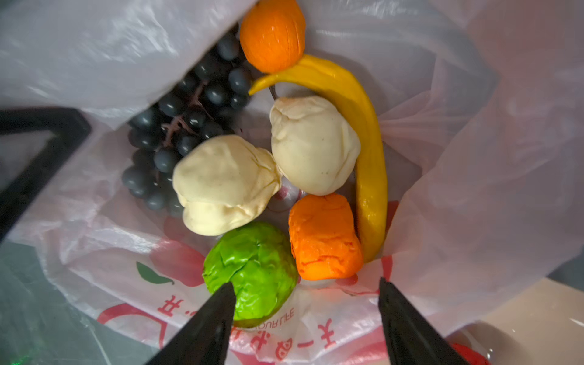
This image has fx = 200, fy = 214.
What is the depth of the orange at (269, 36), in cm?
15.1
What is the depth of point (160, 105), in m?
0.153
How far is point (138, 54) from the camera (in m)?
0.097
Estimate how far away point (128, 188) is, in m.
0.173
